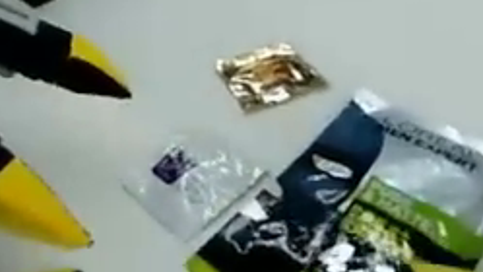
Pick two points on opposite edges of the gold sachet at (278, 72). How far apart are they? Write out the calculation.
True size ≈ 6.5 cm
Edges: (226, 87), (311, 64)
Size in the image = √((311 - 226)² + (87 - 64)²) = 88 px
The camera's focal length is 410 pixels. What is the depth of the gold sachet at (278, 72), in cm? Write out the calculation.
Distance from the camera = focal length × true size / size in the image = 410 × 6.5 / 88 = 30.3 cm
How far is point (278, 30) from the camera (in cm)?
35.0
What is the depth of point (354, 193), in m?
0.19
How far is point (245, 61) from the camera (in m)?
0.32
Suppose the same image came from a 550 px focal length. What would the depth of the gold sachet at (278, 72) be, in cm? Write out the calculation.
Distance from the camera = focal length × true size / size in the image = 550 × 6.5 / 88 = 40.6 cm
